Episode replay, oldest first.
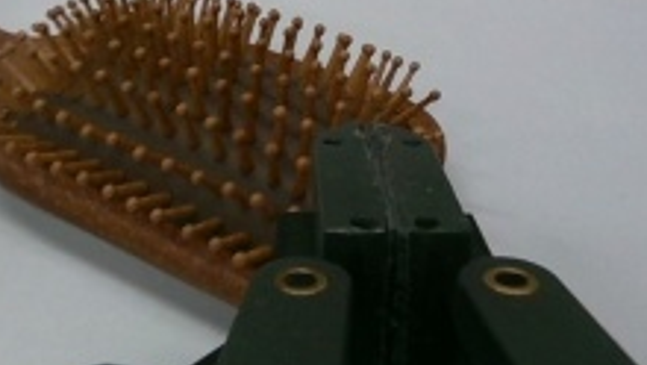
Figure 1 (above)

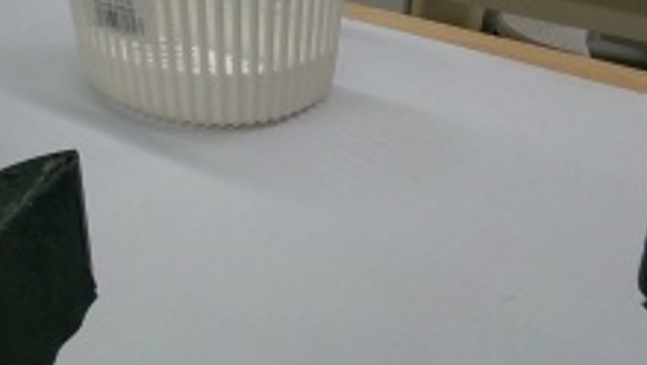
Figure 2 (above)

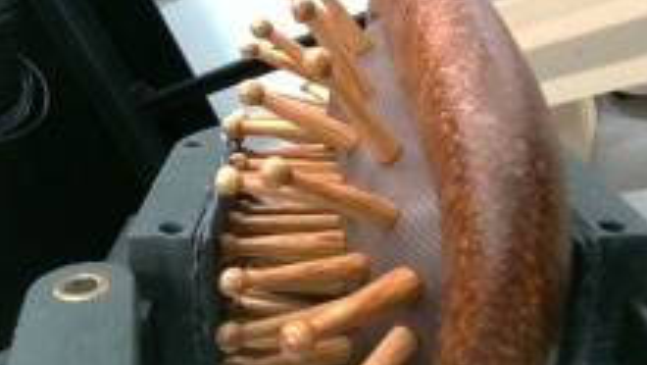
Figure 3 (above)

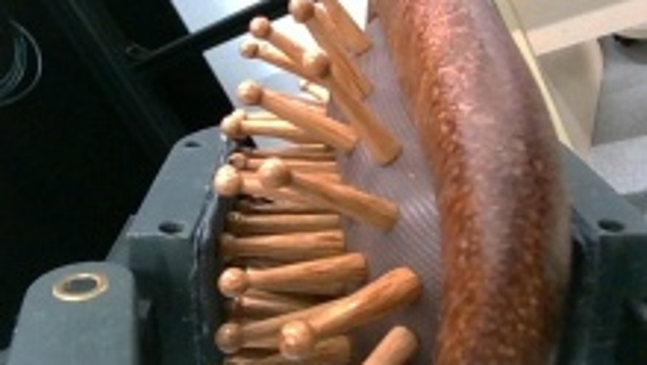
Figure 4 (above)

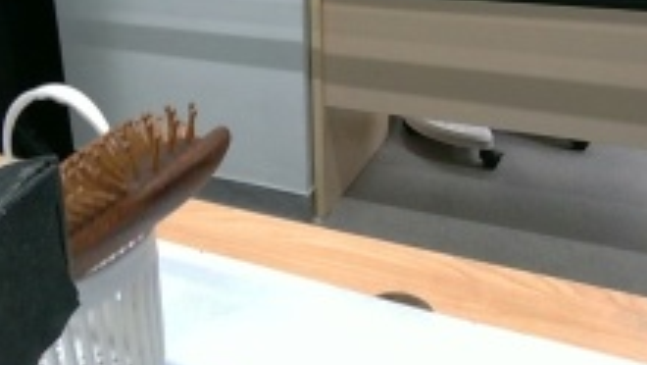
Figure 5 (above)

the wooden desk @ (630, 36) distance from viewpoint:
123.3 centimetres
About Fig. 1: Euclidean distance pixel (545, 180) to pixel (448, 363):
12.4 centimetres
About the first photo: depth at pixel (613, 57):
23.4 centimetres
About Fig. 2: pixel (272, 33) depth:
29.6 centimetres
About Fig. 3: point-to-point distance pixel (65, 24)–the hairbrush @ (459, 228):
140.4 centimetres
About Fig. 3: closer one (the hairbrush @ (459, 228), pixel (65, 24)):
The hairbrush @ (459, 228)
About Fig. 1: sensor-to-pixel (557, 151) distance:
19.9 centimetres
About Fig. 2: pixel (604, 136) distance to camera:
33.0 centimetres
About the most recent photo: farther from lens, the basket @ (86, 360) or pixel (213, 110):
Pixel (213, 110)
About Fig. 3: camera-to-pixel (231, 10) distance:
148.2 centimetres
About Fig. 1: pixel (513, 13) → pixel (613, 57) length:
4.1 centimetres
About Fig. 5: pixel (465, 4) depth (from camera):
132.9 centimetres
